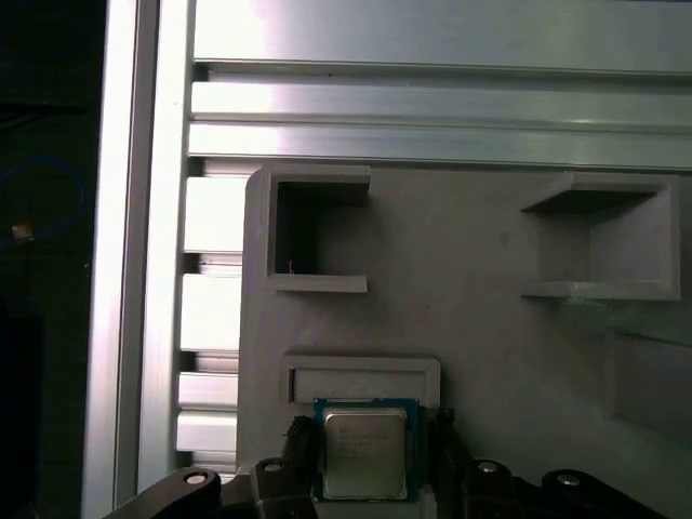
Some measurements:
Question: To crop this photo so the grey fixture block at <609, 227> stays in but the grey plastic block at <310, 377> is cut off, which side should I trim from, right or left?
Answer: left

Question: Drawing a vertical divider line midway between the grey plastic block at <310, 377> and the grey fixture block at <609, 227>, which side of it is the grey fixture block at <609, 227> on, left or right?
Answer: right

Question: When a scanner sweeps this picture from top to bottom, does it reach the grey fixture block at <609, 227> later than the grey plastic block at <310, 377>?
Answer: no

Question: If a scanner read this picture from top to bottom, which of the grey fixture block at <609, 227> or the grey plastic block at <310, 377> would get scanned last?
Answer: the grey plastic block

